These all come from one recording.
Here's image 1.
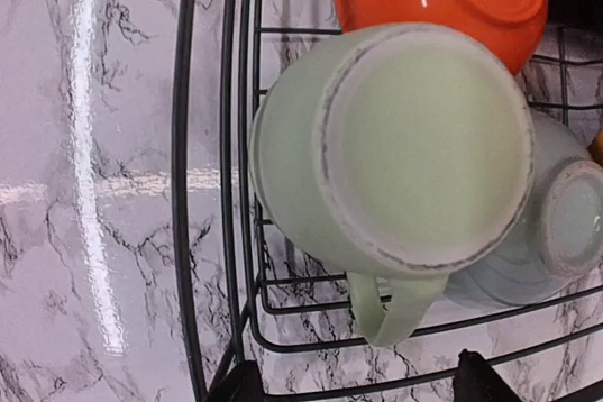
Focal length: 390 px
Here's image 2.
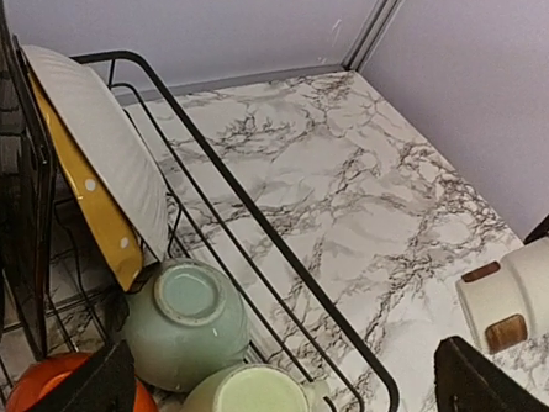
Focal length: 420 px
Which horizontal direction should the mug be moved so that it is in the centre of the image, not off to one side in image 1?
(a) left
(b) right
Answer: (a)
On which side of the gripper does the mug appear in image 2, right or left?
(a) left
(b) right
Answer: (b)
